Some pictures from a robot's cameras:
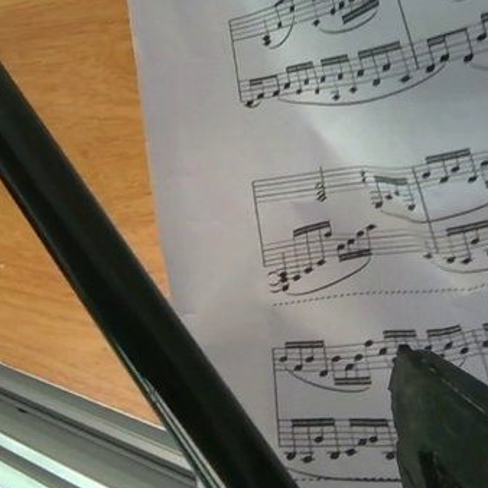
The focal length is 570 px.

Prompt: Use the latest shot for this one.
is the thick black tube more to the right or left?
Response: left

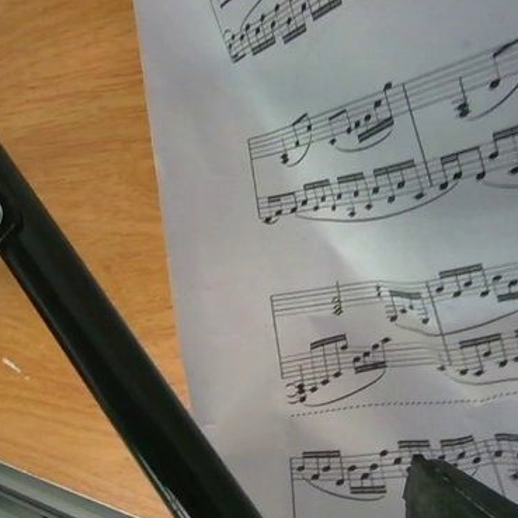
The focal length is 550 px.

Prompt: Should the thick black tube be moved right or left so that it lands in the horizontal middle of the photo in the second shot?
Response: right

